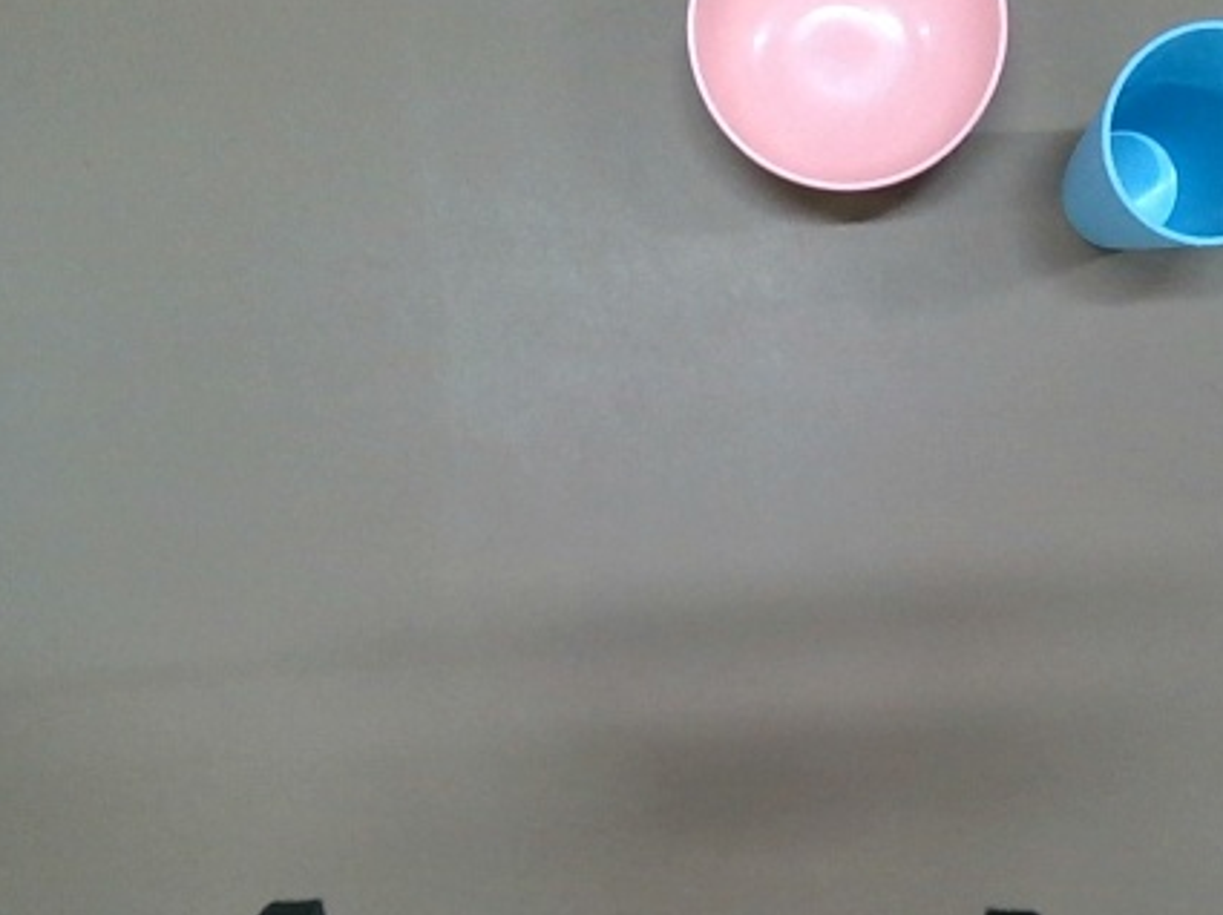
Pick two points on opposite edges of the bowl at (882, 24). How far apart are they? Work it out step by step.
Physical size ≈ 13.6 cm
Opposite edges: (689, 24), (1005, 24)
Size in the image = 1005 - 689 = 316 px
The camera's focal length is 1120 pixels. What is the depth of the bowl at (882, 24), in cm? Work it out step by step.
Distance = focal length × physical size / size in the image = 1120 × 13.6 / 316 = 48.2 cm
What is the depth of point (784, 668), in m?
0.550
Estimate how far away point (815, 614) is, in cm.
54.7
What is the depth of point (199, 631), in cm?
55.1
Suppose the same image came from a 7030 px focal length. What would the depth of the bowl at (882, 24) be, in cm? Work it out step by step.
Distance = focal length × physical size / size in the image = 7030 × 13.6 / 316 = 302.6 cm
